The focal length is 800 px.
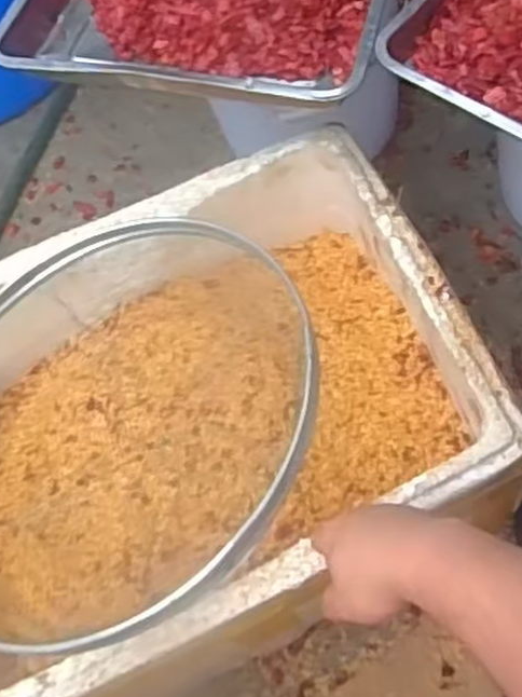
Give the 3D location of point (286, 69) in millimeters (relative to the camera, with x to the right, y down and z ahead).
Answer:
(25, -287, 786)

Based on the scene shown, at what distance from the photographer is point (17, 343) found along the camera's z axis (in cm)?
109.0

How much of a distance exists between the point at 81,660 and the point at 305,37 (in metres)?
0.60

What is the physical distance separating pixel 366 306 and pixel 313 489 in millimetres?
217

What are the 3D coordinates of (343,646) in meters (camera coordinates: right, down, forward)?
(0.099, 0.323, 0.949)

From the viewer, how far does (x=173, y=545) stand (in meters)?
0.82

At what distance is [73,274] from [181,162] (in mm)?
401

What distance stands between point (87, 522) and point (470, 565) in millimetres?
486

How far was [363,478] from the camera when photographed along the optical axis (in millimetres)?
830

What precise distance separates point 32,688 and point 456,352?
1.465ft

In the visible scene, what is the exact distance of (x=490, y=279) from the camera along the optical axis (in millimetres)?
1075

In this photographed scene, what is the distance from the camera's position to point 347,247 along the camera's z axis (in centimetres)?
101.5

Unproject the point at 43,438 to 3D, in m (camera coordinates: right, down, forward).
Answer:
(-0.227, 0.088, 0.935)

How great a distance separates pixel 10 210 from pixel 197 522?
28.07 inches

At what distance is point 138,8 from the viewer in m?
0.84

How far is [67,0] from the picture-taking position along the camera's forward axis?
89.1 cm

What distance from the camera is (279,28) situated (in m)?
0.80

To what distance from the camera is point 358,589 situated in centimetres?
55.0
